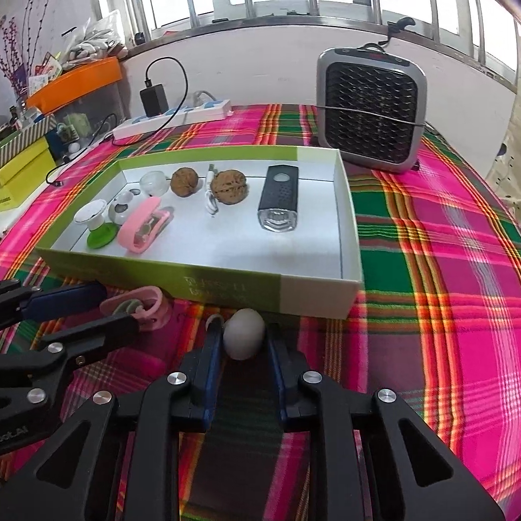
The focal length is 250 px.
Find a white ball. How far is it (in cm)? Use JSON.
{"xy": [243, 333], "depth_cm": 10.8}
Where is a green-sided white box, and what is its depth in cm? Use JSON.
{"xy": [223, 259], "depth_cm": 16.6}
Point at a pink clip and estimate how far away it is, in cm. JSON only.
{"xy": [145, 221], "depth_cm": 17.3}
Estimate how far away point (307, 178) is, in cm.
21.4
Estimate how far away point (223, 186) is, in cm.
18.8
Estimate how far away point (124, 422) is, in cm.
6.3
